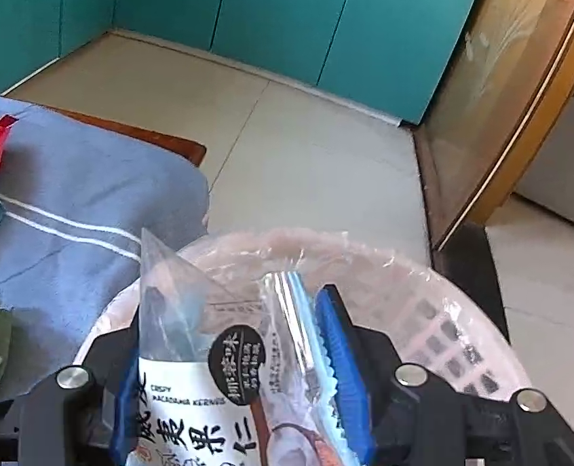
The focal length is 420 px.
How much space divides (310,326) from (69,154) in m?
0.294

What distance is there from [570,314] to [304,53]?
130.2cm

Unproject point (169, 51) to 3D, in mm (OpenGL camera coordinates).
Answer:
(-447, 703, -1462)

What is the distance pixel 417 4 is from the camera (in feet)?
4.008

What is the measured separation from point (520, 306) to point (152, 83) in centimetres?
134.4

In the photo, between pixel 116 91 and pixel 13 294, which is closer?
pixel 13 294

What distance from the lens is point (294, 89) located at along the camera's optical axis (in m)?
1.523

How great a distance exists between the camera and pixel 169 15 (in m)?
1.368

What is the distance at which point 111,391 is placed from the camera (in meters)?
0.075

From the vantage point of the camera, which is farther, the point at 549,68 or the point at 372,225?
the point at 372,225

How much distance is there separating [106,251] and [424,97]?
1.455m

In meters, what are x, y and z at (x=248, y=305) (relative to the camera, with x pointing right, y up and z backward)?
(-0.010, -0.019, -0.110)

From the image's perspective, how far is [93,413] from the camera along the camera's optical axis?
0.230 ft

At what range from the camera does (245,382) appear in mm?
94

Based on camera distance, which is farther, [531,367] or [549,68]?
[531,367]

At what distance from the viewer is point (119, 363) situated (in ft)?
0.272

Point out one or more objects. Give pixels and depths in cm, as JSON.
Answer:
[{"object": "snack packet", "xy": [223, 403], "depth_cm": 8.8}, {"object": "lined basket", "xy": [454, 308], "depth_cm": 27.7}]

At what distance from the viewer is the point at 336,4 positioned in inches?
50.12
